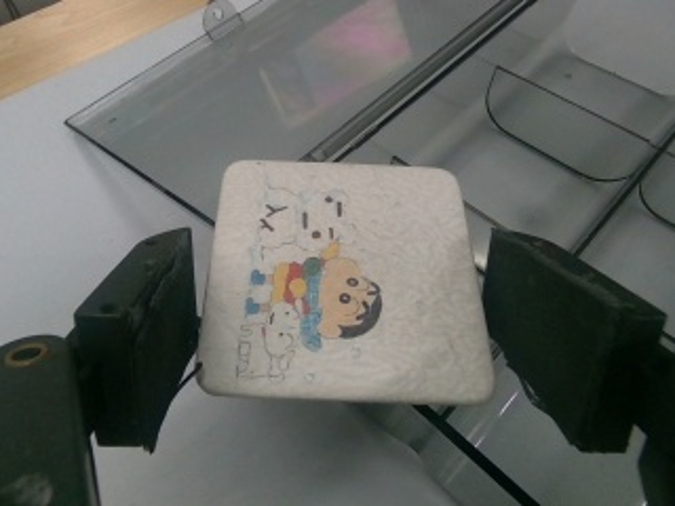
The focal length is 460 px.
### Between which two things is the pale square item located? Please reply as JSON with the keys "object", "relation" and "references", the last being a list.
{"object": "pale square item", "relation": "between", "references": ["left gripper jaw", "right gripper jaw"]}

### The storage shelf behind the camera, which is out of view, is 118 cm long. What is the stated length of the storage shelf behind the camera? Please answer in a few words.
118 cm

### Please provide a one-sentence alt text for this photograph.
A pale square item with rounded corners, printed with cartoon figures, is positioned between two dark gripper jaws above a light surface and a clear plastic container.

### Along the optical axis, what's the offset from point (323, 222) to point (490, 205)?
72 mm

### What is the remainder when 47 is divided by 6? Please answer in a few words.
The remainder is 5

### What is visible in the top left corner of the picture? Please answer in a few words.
A light brown wood-like surface

### Which is more close to camera, point (91, 334) or the point at (342, 285)?
point (91, 334)

